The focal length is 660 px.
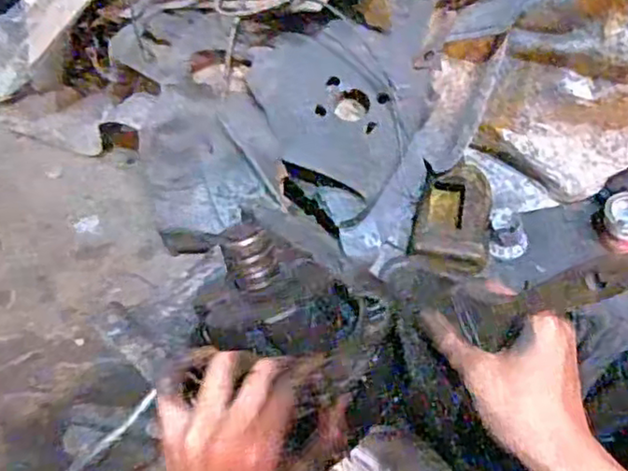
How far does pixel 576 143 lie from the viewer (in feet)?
3.12

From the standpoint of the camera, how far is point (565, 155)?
97.3 centimetres

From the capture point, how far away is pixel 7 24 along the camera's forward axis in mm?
1589

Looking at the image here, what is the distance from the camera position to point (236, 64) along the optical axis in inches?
39.46

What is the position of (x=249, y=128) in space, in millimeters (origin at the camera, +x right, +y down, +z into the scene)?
(-88, -159, 979)

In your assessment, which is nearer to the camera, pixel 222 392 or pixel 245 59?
pixel 222 392

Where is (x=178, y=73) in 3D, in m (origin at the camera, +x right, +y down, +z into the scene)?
(-0.200, -0.251, 1.035)

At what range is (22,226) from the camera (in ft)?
4.00

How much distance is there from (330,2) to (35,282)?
0.66 meters

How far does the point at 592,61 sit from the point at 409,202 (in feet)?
1.27

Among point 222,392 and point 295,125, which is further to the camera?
point 295,125

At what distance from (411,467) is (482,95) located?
61.7 centimetres

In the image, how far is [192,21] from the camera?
1.05m

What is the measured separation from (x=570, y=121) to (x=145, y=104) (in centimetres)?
65.5

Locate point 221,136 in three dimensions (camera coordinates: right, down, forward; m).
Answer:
(-0.131, -0.149, 1.005)

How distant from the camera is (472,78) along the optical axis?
102.2 cm

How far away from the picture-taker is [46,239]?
3.926ft

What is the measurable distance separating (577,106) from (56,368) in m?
0.83

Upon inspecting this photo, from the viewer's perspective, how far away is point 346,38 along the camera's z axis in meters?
0.96

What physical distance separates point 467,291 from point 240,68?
68.9cm
